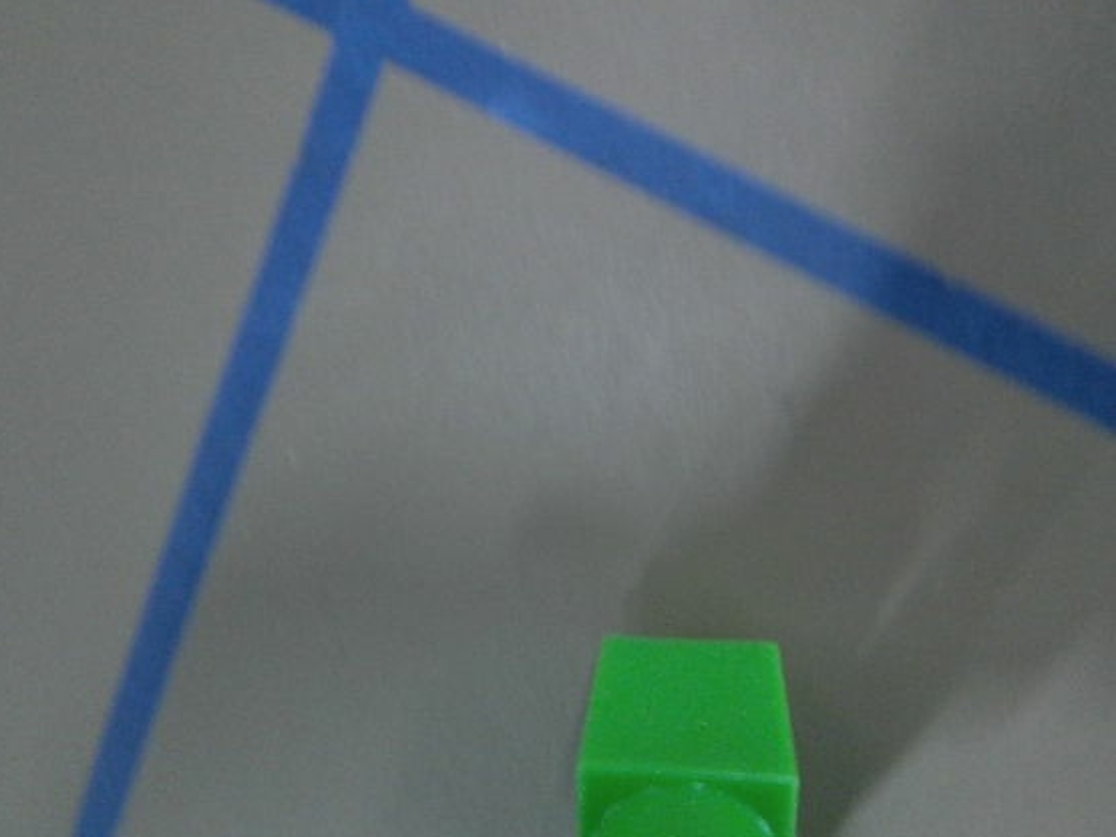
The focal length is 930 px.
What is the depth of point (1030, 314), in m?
0.154
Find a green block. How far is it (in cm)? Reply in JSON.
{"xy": [688, 763], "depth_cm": 13.2}
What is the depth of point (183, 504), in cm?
19.2
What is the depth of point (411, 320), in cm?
17.6
